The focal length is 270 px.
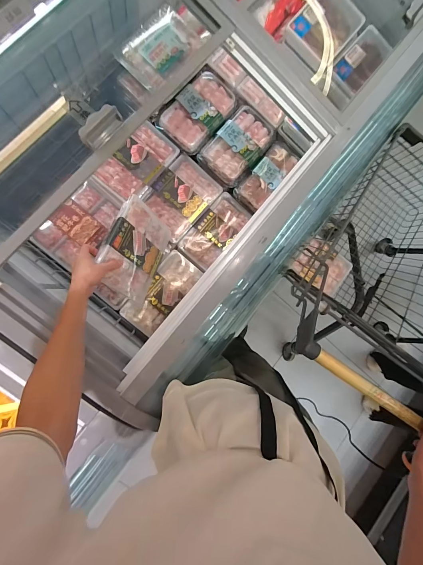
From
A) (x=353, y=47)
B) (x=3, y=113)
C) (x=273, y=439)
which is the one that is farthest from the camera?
(x=353, y=47)

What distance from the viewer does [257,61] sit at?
1.949 feet

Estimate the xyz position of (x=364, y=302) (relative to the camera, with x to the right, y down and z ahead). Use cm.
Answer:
(60.6, 8.0, 108.7)

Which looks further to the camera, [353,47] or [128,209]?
[353,47]

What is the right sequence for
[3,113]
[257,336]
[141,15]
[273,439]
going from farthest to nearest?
[257,336] > [141,15] > [3,113] > [273,439]

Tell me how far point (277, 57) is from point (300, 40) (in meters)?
0.429

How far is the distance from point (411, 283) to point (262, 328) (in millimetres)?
708

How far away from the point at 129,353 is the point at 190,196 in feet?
1.618

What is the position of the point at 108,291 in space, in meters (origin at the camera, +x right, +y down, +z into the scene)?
(-0.299, 0.025, 0.795)

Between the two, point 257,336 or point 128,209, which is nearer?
point 128,209

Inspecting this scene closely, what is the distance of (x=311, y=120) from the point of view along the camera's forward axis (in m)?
0.610

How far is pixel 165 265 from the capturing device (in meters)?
0.768

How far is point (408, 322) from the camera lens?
0.889 m

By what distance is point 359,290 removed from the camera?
1.115 m

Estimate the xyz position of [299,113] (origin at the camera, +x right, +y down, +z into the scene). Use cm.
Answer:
(19.7, -37.9, 61.5)

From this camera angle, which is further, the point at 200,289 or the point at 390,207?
the point at 390,207

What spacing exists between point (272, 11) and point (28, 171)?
3.067 feet

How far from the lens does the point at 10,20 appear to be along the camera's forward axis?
1.714 ft

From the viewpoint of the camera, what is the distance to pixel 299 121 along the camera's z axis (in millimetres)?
621

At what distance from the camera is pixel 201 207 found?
0.835 m

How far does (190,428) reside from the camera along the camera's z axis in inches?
16.58

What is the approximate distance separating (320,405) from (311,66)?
1.641 meters

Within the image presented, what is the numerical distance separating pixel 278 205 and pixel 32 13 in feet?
2.023
